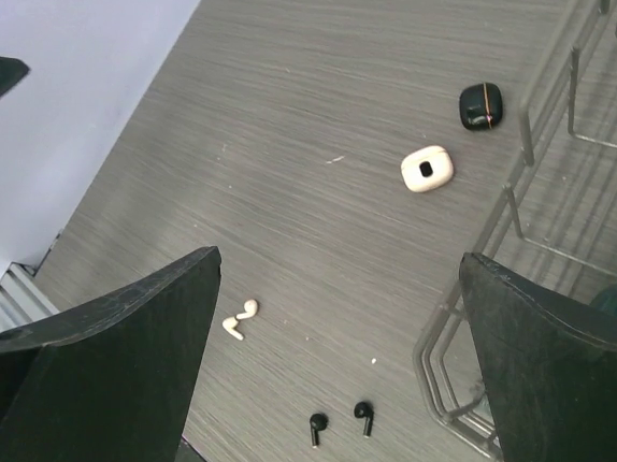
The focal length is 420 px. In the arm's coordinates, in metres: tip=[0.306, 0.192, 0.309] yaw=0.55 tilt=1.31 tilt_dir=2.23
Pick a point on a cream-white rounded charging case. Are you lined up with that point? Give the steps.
Cream-white rounded charging case: pixel (428, 168)
Where the gripper would land, going straight down: (432, 322)
Error right in the image ≈ -0.015 m
Error up in the image ≈ 0.175 m
Image right, in the arm's axes = (cos(yaw), sin(yaw)) = (cos(0.55), sin(0.55)) = (0.853, 0.523)
Image up, in the arm's axes = (-sin(yaw), cos(yaw)) = (-0.523, 0.853)
Move = error right · image right + error up · image up = -0.015 · (0.853, 0.523) + 0.175 · (-0.523, 0.853) = (-0.104, 0.141) m
Goal = tip + move = (0.306, 0.192) + (-0.104, 0.141) = (0.202, 0.333) m
Distance to move = √((-0.104)² + 0.141²) = 0.175 m
Lined up (within 0.02 m)? 0.175 ≥ 0.02, so no
